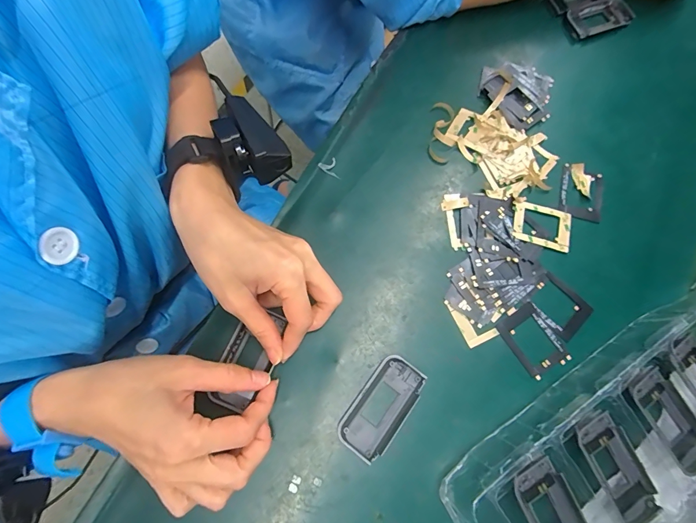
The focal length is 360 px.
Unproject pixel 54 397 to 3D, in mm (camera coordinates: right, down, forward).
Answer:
(-182, 84, 228)

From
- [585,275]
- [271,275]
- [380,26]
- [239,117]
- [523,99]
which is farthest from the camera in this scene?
[380,26]

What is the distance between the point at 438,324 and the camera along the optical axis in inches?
11.98

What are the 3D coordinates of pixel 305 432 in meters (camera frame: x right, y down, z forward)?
(-0.032, 0.129, 0.276)

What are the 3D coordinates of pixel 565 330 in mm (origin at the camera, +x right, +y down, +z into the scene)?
(185, 59, 306)

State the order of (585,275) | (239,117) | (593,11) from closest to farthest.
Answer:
(239,117)
(585,275)
(593,11)

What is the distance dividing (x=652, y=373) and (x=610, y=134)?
24.4 centimetres

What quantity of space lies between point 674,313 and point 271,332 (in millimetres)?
336

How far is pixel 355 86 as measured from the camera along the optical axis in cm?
60.6

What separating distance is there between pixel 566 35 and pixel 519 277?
0.990 ft

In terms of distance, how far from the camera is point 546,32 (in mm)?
416

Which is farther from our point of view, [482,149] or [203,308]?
[203,308]

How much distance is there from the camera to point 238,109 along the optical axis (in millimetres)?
286

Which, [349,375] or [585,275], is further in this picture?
[585,275]

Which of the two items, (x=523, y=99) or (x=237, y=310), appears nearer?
(x=237, y=310)

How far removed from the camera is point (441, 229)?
33.0 cm

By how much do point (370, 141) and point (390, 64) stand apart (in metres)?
0.10

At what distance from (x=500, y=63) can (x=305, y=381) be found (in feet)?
1.24

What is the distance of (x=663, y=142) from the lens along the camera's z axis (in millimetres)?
368

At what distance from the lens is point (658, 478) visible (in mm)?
261

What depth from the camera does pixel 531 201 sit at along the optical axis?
0.34 meters

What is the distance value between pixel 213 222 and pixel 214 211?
1.0cm

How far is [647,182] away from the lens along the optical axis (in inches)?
14.14
